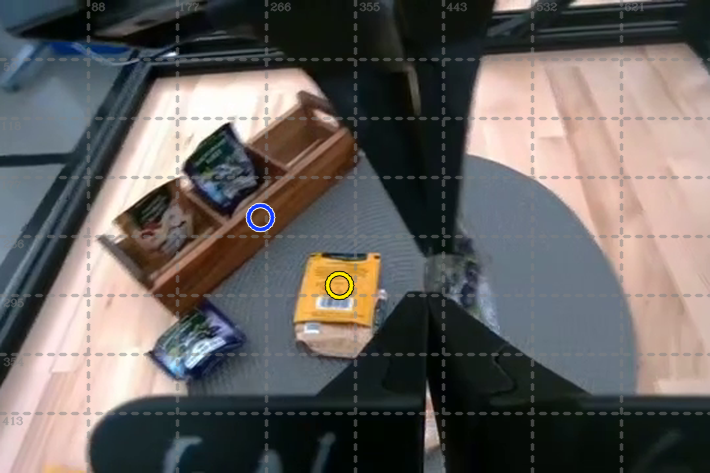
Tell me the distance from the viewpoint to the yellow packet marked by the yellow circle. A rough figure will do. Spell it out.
fifteen inches
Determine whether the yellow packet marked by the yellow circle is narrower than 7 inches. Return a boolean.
true
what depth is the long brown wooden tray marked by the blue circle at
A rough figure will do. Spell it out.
fifteen inches
